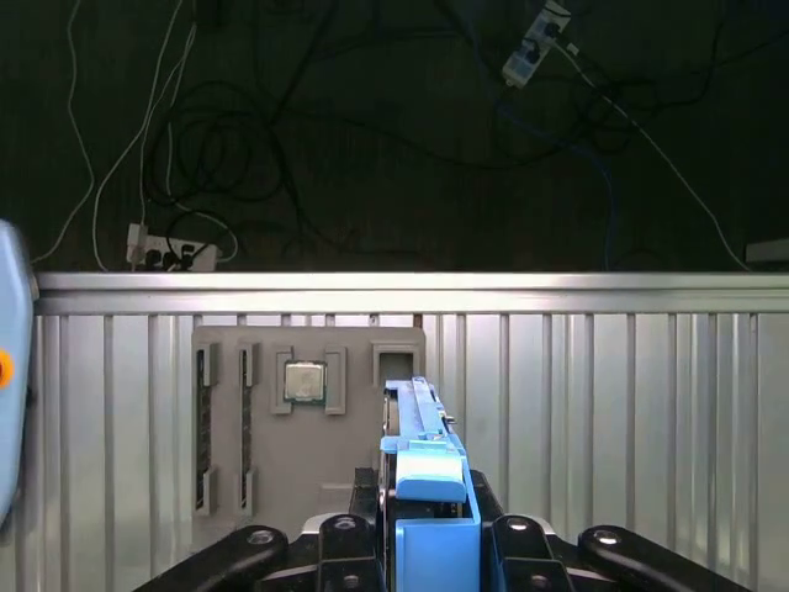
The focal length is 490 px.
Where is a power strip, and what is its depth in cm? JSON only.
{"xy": [527, 58], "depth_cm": 128.7}
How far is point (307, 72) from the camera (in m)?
1.27
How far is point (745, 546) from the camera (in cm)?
46.0
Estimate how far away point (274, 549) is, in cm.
9.8
